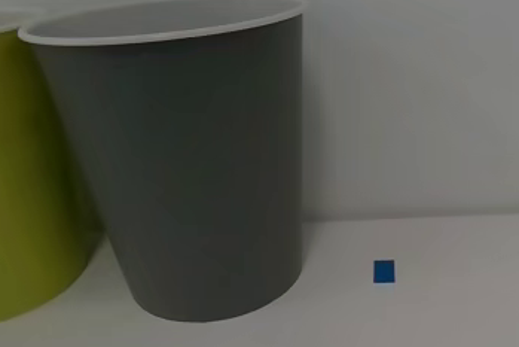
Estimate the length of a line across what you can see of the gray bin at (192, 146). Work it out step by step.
Actual size: about 28.3 cm
Opposite edges: (160, 2), (174, 319)
Apparent size = sqrt((174 - 160)^2 + (319 - 2)^2) = 317 px
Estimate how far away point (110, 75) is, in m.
0.362
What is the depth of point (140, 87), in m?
0.366
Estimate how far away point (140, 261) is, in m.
0.458
